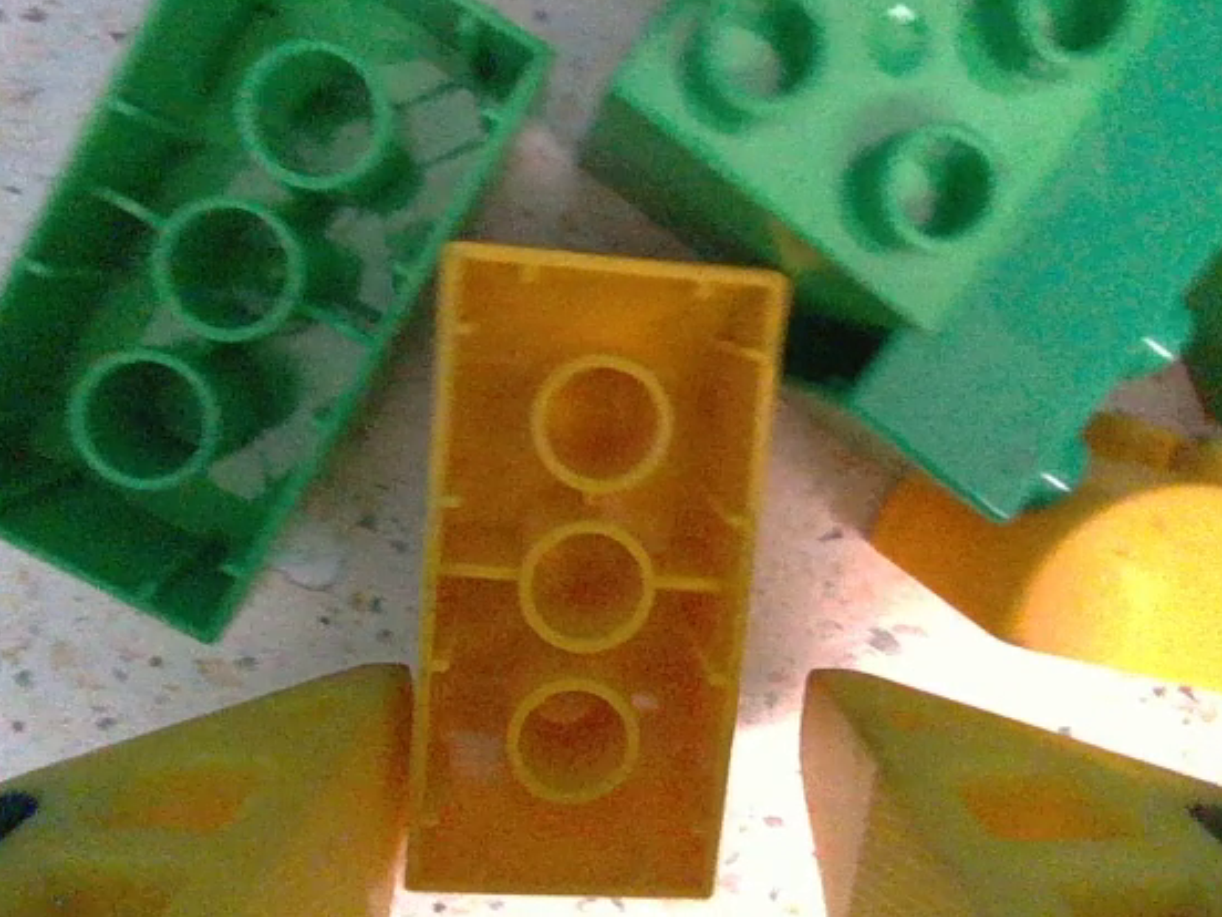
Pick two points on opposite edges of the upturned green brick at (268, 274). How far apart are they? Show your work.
Actual size ≈ 3.2 cm
Edge pixels: (67, 167), (393, 341)
Size in the image = sqrt((393 - 67)^2 + (341 - 167)^2) = 370 px
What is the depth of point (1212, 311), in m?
0.099
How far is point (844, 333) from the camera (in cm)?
8.4
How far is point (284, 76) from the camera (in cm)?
8.2
